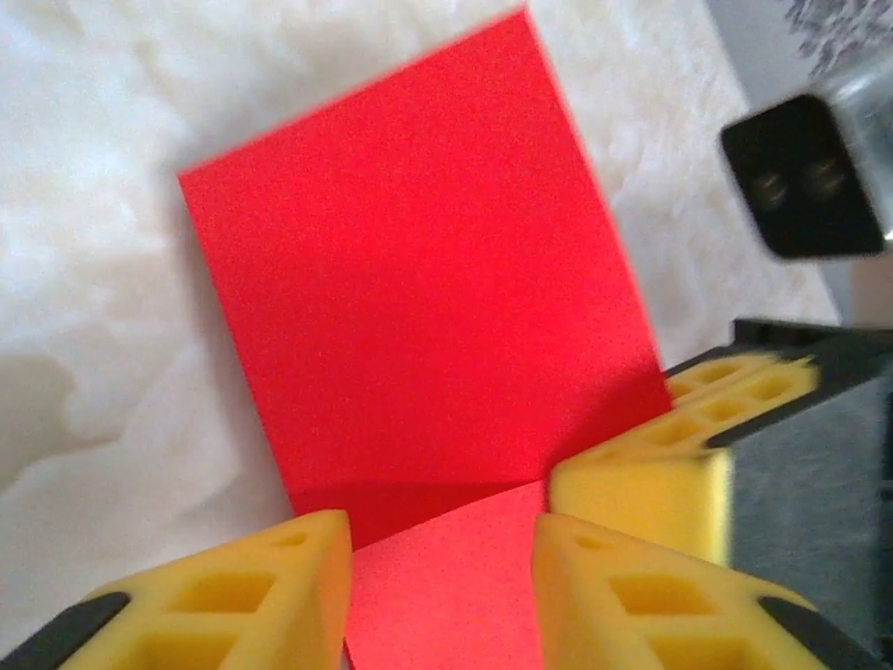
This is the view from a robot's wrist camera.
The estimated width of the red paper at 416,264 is 9.4 cm.
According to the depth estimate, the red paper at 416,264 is 13.0 cm from the camera.
